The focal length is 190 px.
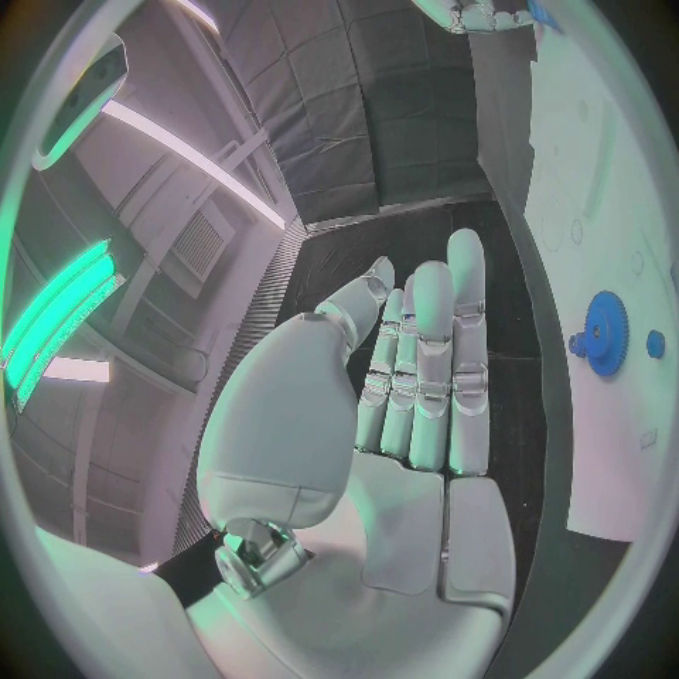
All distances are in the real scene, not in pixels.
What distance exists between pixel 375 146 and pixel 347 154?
174 mm

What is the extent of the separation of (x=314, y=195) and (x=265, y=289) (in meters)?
0.684

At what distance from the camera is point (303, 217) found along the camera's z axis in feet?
4.391

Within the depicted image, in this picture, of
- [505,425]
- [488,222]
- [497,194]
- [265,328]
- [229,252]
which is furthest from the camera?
[229,252]

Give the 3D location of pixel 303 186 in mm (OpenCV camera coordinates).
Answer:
(-277, -866, 1161)

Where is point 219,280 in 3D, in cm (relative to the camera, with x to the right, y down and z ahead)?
(-119.7, -47.2, 161.4)

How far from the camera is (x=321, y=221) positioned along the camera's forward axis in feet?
4.391

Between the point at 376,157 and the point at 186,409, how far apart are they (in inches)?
83.35

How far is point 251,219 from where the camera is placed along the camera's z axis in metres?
1.885

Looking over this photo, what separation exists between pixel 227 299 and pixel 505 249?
209.8 cm

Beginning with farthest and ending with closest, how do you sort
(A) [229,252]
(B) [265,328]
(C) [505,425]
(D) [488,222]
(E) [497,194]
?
(A) [229,252], (B) [265,328], (D) [488,222], (C) [505,425], (E) [497,194]

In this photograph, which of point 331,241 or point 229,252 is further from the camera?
point 229,252

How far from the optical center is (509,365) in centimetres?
55.2

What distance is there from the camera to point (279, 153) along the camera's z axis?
1.011 meters

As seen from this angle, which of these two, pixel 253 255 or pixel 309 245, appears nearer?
pixel 309 245

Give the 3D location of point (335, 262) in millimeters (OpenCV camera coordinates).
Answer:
(-44, -391, 1149)

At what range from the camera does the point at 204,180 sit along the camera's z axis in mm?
1243

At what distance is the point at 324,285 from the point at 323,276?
6.2cm

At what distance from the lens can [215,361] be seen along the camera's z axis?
1.463m

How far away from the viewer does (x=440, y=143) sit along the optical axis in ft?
2.520

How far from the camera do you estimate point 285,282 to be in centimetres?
133.1

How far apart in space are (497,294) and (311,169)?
1.210 meters

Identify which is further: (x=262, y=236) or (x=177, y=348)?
(x=262, y=236)
